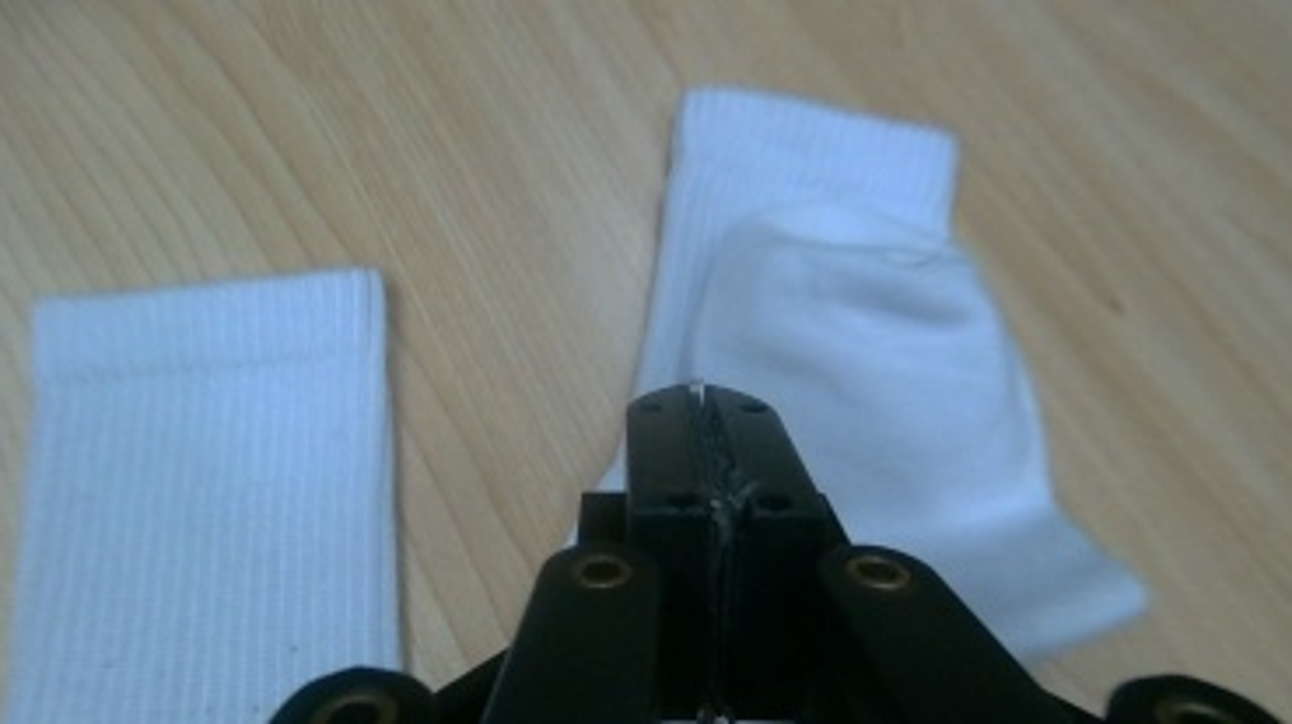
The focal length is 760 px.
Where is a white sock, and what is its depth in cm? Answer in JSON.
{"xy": [208, 568], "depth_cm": 14.7}
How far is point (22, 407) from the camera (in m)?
0.157
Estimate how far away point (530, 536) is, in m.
0.158
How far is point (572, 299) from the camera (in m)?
0.176
